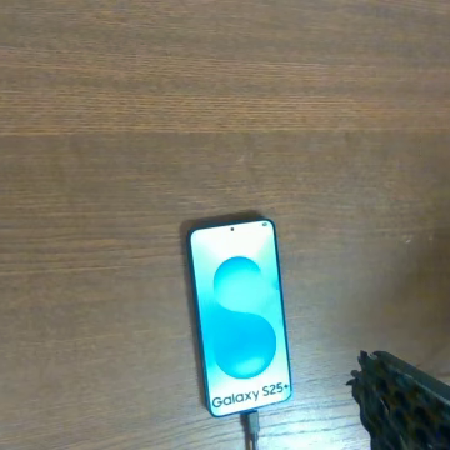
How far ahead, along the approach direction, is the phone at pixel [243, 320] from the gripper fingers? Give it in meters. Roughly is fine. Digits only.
0.19

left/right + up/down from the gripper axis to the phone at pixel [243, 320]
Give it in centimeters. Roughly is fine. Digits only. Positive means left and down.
(-5, 14)

